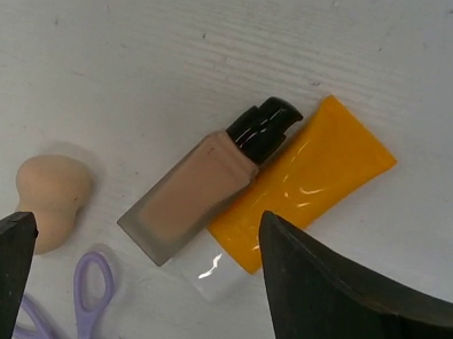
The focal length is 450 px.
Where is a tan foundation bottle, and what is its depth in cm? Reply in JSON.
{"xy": [219, 168], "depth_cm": 20.9}
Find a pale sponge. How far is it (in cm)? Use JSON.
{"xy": [54, 182], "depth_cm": 22.5}
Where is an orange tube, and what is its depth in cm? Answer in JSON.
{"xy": [334, 155], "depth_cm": 21.2}
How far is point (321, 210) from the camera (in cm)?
21.6
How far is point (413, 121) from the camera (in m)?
0.22
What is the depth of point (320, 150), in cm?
21.1
